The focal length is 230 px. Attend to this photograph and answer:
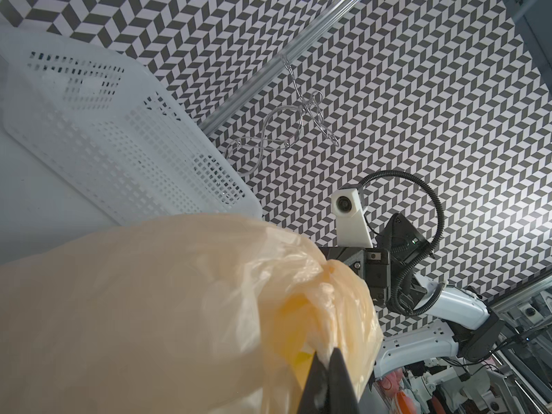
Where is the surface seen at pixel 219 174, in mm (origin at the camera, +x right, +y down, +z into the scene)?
(-123, -67, 564)

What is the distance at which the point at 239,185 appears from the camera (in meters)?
0.567

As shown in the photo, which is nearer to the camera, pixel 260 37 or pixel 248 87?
pixel 260 37

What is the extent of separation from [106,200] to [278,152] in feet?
1.750

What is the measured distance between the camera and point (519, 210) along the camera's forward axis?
61.2 centimetres

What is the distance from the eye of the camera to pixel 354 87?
2.365 feet

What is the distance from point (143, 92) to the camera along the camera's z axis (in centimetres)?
50.8

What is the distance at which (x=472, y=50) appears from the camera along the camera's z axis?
24.20 inches

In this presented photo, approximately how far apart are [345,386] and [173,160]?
557 millimetres

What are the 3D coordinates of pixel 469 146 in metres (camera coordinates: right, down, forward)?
(0.592, -0.175, 0.637)

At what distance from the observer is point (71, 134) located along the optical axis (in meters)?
0.326

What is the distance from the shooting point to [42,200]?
333mm

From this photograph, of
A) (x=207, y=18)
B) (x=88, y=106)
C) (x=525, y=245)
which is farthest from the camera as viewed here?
(x=525, y=245)

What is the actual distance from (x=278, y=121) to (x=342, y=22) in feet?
1.095

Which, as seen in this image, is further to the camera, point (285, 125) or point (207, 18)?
point (285, 125)

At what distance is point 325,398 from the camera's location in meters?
0.064

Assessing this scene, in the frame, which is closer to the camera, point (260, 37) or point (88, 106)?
point (88, 106)

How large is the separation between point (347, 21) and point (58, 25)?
2.214ft

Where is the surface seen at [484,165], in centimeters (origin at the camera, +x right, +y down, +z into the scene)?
(64.0, -12.2, 62.8)

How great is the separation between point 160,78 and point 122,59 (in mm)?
159

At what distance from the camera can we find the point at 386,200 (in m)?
0.720

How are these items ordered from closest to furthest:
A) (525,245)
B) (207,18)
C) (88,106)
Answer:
(88,106), (207,18), (525,245)

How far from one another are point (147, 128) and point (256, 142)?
354 millimetres
